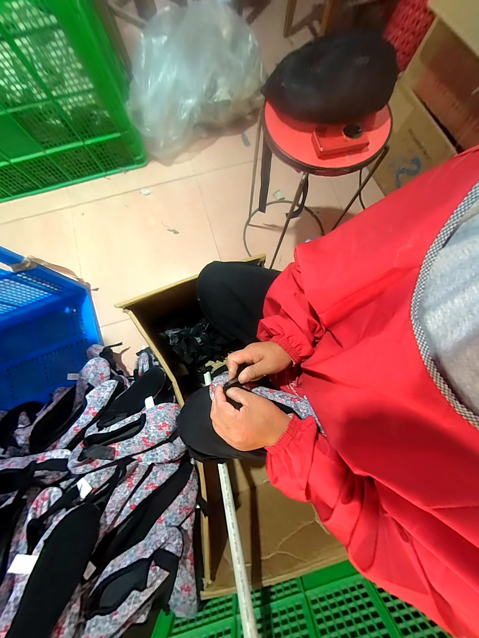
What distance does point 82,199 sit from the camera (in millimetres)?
1042

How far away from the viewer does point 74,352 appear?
859mm

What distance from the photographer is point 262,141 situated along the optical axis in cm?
58.9

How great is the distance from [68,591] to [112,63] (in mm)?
1582

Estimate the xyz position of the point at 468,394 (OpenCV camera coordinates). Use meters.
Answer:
(0.197, 0.065, 0.184)

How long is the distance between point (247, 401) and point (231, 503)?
14.18 inches

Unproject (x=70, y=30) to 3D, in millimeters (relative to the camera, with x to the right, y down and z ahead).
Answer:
(-519, -888, 655)

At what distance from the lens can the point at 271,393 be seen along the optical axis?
0.40 meters

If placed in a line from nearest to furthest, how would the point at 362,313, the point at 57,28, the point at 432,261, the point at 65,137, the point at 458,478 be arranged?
the point at 458,478 < the point at 432,261 < the point at 362,313 < the point at 57,28 < the point at 65,137

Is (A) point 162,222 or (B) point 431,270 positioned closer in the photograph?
(B) point 431,270

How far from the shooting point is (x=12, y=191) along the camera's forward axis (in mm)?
1012

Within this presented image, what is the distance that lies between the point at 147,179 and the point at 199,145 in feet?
1.07

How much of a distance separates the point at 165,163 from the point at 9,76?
538mm

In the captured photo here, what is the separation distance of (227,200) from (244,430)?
1.05 metres

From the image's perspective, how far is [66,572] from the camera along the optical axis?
405mm

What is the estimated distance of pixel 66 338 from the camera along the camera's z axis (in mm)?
873

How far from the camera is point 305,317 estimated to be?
381mm

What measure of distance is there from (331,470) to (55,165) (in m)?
1.50

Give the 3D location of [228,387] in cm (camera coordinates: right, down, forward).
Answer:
(-1.9, 11.6, 36.4)

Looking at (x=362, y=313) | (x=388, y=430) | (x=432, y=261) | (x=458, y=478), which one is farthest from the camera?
(x=362, y=313)

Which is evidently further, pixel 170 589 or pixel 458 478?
pixel 170 589

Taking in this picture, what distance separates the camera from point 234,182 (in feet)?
3.46

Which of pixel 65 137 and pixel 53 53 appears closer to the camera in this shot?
pixel 53 53
